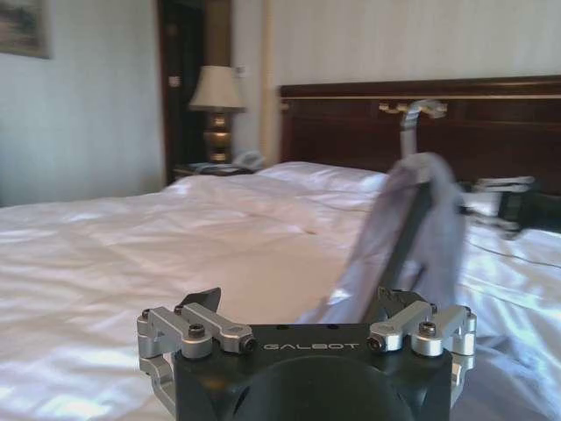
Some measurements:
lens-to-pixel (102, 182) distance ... 3.4 m
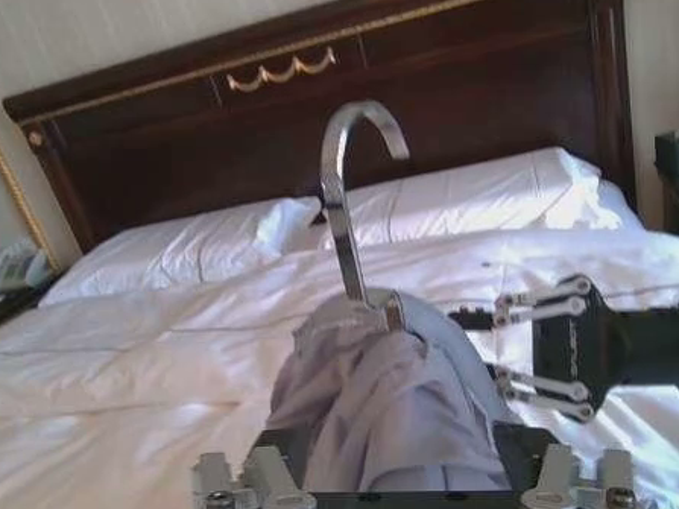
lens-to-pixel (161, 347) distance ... 1.2 m
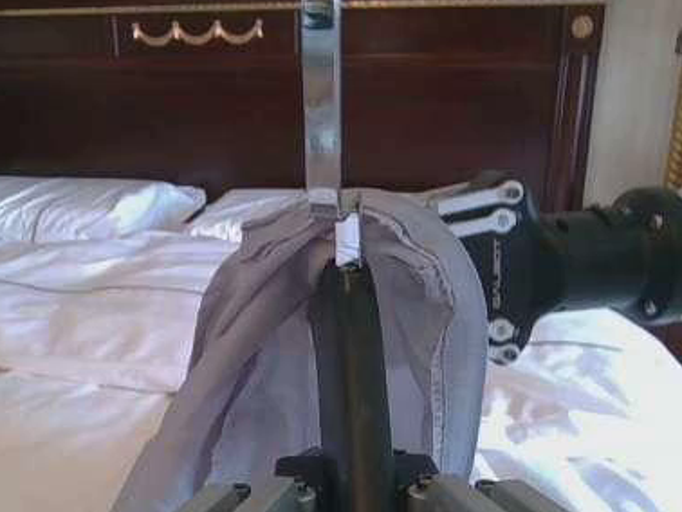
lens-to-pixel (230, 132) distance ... 1.9 m
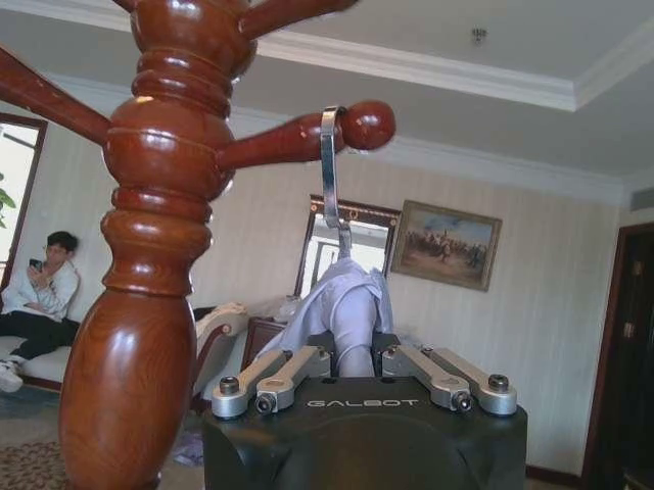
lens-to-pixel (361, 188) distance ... 3.4 m
